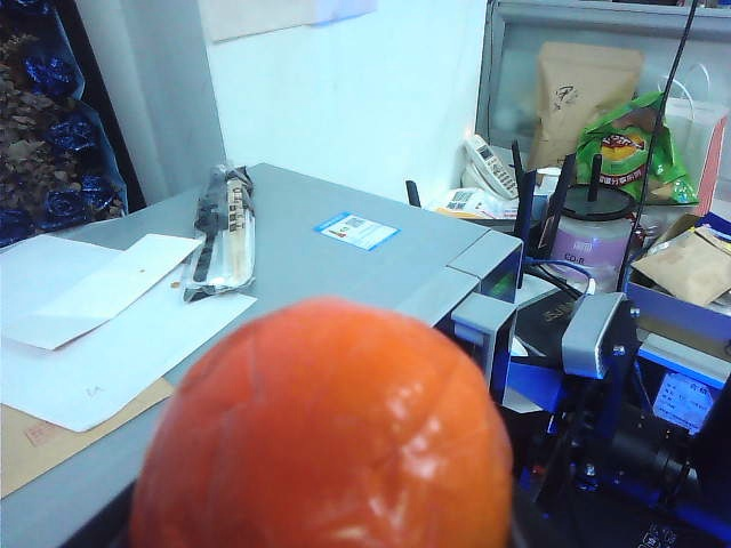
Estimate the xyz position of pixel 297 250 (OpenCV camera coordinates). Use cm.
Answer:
(-6.4, -2.0, 42.3)

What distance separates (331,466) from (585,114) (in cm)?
102.6

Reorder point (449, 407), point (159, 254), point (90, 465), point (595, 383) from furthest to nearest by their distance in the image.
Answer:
1. point (159, 254)
2. point (595, 383)
3. point (90, 465)
4. point (449, 407)

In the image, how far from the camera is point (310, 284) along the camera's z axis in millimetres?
380

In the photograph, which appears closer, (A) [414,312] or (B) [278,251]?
(A) [414,312]

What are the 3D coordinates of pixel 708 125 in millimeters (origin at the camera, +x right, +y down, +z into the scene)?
(534, -241, 834)

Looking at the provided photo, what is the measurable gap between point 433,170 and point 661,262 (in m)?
0.448

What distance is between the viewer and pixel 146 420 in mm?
273

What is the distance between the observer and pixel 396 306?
0.358 meters

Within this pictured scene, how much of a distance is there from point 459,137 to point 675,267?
1.614ft

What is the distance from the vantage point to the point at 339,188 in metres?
0.532

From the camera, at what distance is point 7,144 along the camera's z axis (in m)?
0.548

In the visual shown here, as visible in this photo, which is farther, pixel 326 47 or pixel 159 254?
pixel 326 47

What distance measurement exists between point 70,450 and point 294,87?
570mm

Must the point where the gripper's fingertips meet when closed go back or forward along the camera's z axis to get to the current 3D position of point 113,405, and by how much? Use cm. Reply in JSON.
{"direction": "forward", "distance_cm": 18.4}

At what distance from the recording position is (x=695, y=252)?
74.9cm

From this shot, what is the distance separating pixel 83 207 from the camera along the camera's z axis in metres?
0.582

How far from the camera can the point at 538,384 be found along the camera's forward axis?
401 millimetres

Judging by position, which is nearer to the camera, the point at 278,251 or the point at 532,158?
the point at 278,251

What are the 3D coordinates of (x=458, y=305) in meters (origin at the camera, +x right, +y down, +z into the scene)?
(0.059, 0.021, 0.370)

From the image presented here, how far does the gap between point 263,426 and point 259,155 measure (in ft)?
2.204

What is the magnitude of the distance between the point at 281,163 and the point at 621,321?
21.29 inches

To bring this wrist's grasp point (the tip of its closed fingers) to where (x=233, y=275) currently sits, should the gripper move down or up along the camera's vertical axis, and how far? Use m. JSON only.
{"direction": "up", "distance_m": 0.038}

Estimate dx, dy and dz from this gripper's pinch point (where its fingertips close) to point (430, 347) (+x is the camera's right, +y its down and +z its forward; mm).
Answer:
(19, -25, 0)

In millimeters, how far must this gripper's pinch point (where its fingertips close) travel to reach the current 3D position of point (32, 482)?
218

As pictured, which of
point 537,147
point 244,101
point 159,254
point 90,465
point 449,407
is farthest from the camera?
point 537,147

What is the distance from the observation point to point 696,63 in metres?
0.885
